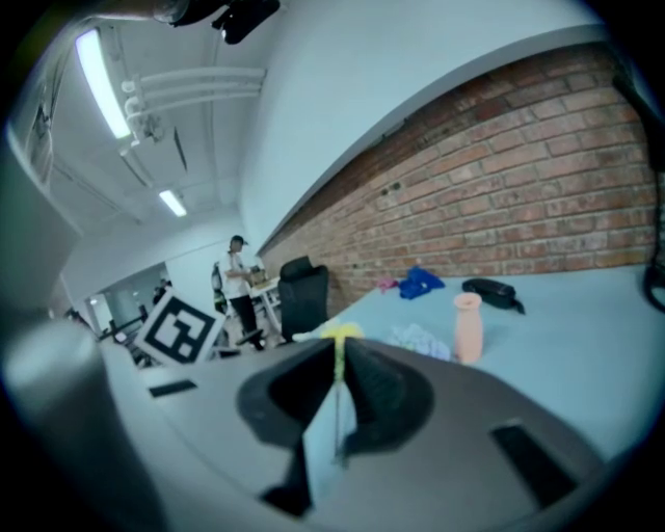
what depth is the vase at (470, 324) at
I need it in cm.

21.0 centimetres

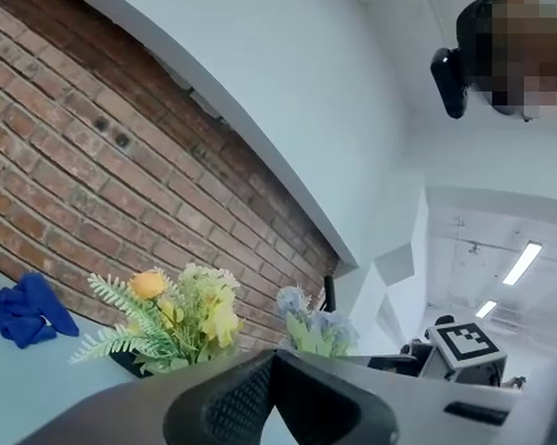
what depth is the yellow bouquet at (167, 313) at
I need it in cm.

17.2 centimetres

